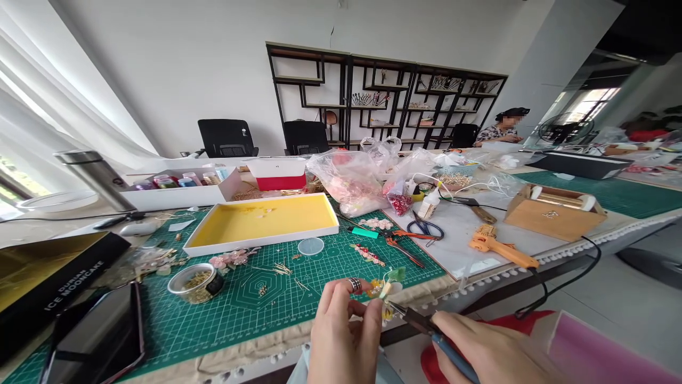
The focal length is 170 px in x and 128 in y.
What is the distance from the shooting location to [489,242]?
0.38 m

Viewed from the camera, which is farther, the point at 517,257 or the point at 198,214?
the point at 198,214

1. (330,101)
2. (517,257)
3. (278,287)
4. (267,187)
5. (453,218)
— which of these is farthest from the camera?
(330,101)

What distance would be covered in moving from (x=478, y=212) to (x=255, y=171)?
72.1 centimetres

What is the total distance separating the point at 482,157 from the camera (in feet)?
3.09

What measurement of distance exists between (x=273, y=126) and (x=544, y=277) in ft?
8.67

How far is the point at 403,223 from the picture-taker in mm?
473

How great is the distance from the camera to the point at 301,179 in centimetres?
67.3

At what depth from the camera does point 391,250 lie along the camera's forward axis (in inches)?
15.04

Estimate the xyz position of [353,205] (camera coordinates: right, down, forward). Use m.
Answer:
(0.019, 0.048, 0.478)

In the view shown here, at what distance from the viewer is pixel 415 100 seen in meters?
2.35

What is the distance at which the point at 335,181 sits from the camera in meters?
0.47

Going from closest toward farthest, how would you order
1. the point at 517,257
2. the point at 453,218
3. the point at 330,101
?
the point at 517,257 → the point at 453,218 → the point at 330,101

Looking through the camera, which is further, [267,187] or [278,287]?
[267,187]

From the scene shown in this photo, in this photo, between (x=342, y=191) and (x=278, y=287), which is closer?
(x=278, y=287)

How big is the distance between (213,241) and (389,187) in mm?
490

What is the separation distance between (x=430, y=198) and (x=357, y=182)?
0.21 m

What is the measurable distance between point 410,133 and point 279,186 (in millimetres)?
2854

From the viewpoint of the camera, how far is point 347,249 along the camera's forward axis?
1.260 feet

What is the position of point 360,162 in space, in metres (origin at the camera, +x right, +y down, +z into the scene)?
(0.043, -0.125, 0.524)

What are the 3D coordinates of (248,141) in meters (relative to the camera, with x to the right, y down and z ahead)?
(-1.072, -0.739, 1.834)

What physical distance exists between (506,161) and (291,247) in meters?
1.36

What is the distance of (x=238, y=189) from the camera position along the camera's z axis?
670mm
